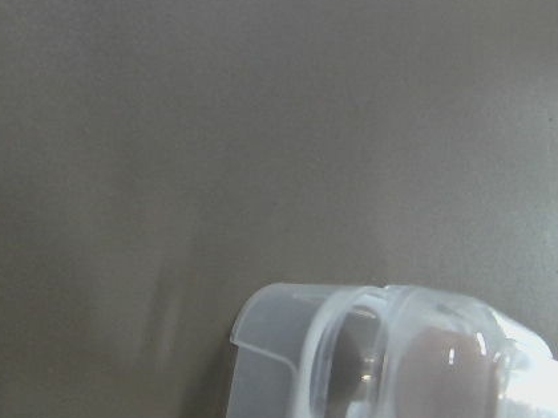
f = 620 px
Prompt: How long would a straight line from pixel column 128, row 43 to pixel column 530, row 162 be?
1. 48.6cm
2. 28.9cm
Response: 2. 28.9cm

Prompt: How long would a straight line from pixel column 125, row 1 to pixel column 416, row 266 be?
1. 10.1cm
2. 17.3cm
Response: 2. 17.3cm

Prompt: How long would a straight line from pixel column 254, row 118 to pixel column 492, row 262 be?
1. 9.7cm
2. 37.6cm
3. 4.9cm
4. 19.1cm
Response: 4. 19.1cm

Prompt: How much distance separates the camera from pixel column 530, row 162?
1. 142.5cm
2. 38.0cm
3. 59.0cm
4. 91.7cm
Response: 2. 38.0cm

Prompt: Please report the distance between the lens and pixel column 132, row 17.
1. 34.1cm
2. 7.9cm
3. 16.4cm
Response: 3. 16.4cm

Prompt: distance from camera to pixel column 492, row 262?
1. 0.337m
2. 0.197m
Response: 1. 0.337m

